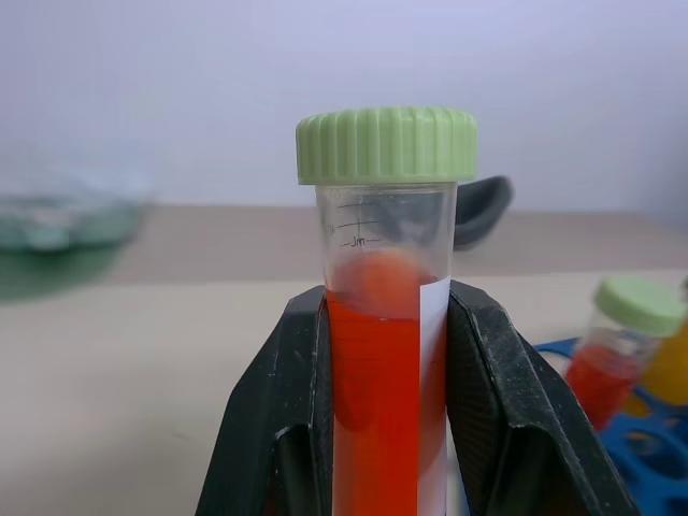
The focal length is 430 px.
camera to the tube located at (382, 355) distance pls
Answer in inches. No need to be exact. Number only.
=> 3
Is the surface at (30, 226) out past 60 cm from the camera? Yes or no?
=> no
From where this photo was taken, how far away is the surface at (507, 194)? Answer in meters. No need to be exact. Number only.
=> 0.51
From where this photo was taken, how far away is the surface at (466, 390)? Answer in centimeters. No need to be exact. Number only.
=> 7
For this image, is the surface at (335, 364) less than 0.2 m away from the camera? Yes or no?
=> yes
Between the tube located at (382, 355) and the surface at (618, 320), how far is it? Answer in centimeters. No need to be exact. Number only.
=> 16
